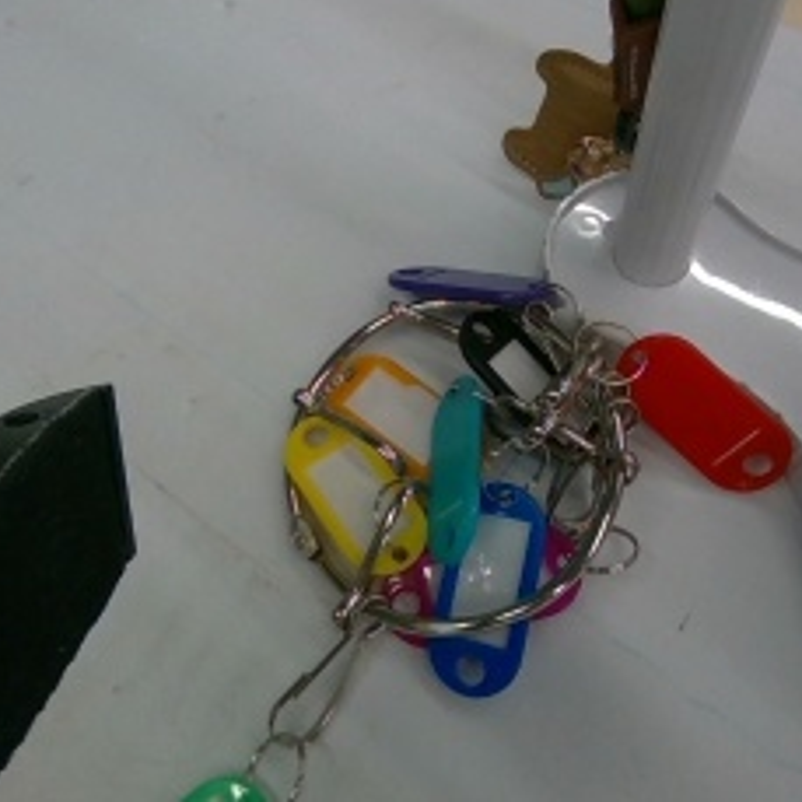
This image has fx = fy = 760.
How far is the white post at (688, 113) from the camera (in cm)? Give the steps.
Actual size ~ 2.0 cm
Opposite edges: (645, 98), (738, 131)
Apparent size = sqrt((738 - 645)**2 + (131 - 98)**2) = 99 px
Distance = focal length * actual size / apparent size = 760 * 2.0 / 99 = 15.4 cm
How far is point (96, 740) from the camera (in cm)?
17.7
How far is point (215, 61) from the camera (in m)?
0.276
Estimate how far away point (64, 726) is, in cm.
17.9
